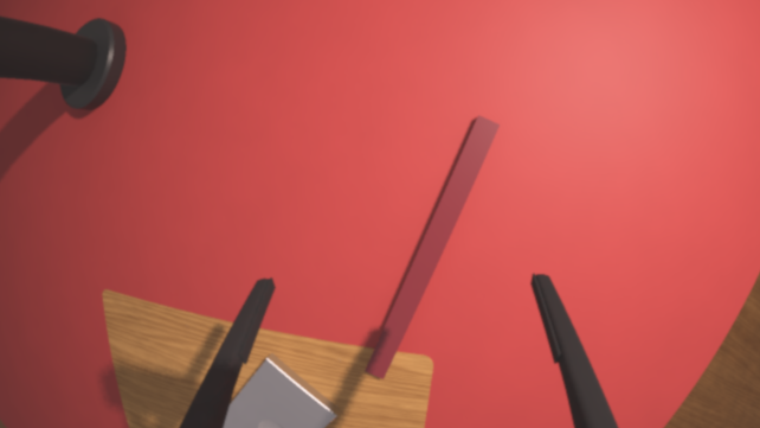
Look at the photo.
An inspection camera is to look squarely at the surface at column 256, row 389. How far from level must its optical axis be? 90°
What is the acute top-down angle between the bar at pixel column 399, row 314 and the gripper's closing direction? 65°
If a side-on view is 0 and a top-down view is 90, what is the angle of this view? 79°
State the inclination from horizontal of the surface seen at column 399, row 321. 0°
